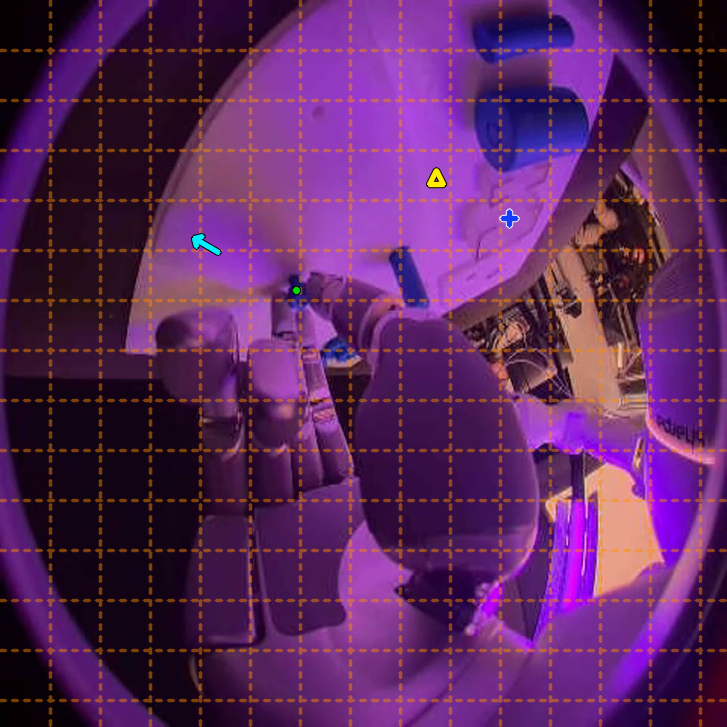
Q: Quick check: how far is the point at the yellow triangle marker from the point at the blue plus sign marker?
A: 8.3 cm
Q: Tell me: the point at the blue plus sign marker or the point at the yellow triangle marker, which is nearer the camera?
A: the point at the yellow triangle marker
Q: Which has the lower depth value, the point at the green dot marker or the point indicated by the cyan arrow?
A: the point indicated by the cyan arrow
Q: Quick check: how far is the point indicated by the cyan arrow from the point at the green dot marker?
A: 6.2 cm
